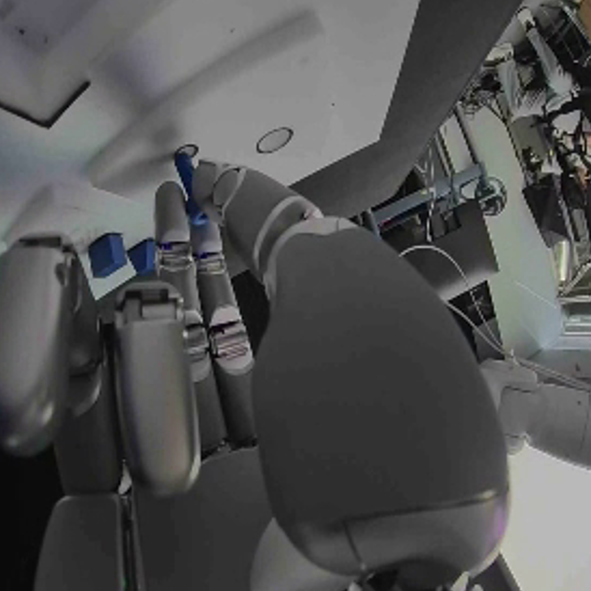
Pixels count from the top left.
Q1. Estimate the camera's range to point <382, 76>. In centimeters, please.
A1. 14.5 cm

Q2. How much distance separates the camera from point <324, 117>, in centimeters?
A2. 15.4 cm

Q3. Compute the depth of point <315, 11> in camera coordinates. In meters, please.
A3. 0.086 m

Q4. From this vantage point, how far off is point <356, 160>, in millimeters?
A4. 280 mm

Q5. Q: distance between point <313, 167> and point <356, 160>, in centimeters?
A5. 6.9 cm

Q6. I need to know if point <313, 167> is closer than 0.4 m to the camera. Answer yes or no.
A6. yes

